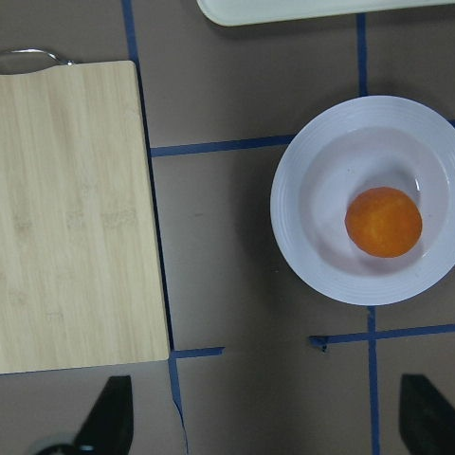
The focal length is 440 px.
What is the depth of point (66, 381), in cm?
52.4
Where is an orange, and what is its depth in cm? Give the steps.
Position in the image: (382, 217)
Edge pixels: (358, 196), (410, 248)
Size in pixels = √((410 - 358)² + (248 - 196)²) = 74 px
Actual size ≈ 7.3 cm
Distance = focal length · actual size / size in pixels = 440 · 7.3 / 74 = 43.4 cm
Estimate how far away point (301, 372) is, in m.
0.532
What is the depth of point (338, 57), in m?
0.468
